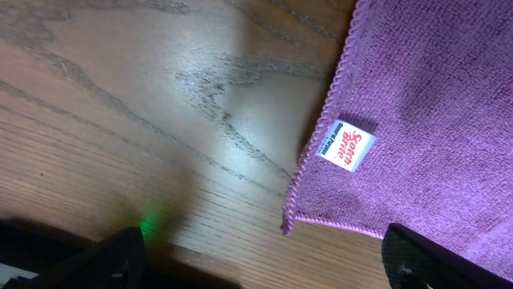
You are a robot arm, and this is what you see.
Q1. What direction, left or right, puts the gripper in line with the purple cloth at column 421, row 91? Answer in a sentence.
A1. The purple cloth at column 421, row 91 is positioned to the gripper's right.

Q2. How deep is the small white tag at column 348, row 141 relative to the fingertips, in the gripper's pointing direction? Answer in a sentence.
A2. The forward offset of the small white tag at column 348, row 141 from the gripper's fingertips along the gripper's pointing direction is 4 cm.

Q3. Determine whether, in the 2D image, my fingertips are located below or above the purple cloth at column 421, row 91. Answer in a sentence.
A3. In the 2D image, the fingertips are below the purple cloth at column 421, row 91.

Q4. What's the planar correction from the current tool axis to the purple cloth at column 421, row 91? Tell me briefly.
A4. It's 7 cm right and 4 cm up.

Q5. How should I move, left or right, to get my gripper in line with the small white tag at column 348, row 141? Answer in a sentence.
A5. The small white tag at column 348, row 141 is positioned to the gripper's right.

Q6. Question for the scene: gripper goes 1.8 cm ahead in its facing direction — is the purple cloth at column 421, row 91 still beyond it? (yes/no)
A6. yes

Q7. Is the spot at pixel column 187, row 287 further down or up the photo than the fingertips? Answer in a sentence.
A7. The spot at pixel column 187, row 287 is further down in the photo.

